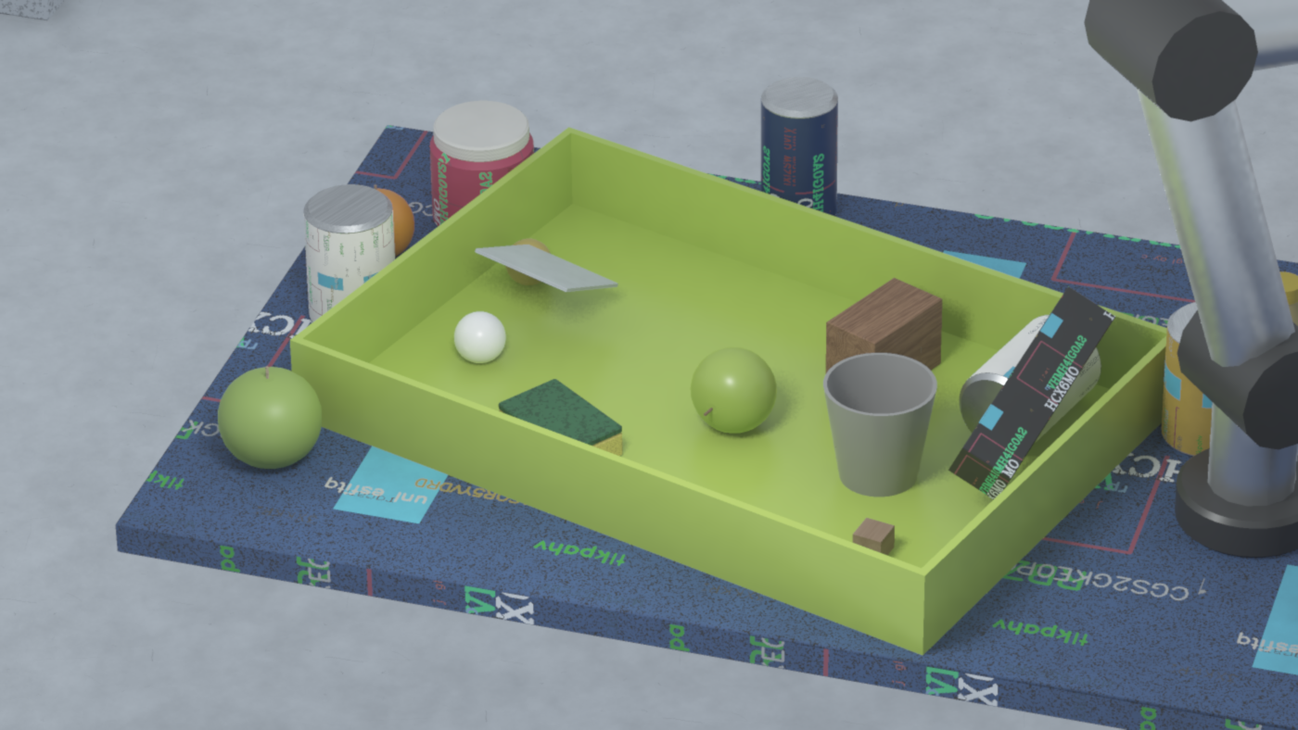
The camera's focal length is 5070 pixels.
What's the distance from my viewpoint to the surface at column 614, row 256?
435cm
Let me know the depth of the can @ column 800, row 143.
433cm
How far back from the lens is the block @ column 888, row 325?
413cm
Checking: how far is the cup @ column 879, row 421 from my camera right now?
399cm
